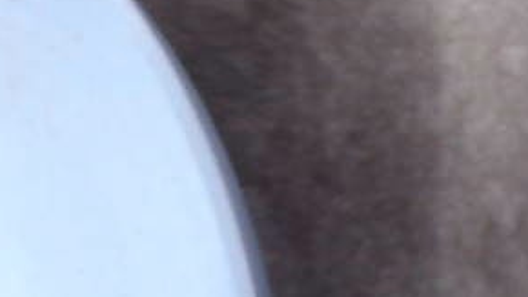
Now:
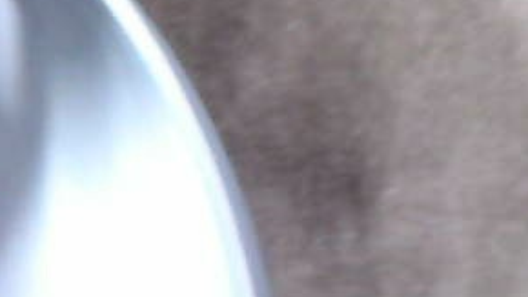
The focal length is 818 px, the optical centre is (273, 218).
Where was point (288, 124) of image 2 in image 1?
hidden
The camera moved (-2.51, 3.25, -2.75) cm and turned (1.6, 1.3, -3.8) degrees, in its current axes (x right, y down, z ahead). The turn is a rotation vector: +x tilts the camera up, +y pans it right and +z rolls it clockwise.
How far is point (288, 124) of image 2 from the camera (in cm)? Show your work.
In image 1: hidden, so can't triangulate
Estimated depth ≈ 20.2 cm
